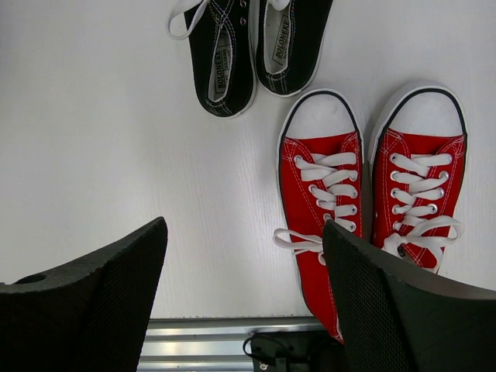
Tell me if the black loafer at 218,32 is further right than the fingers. nope
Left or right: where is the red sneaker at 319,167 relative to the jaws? Right, judging by the image.
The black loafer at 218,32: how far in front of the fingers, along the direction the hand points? 19.9cm forward.
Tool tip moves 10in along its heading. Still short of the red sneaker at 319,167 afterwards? nope
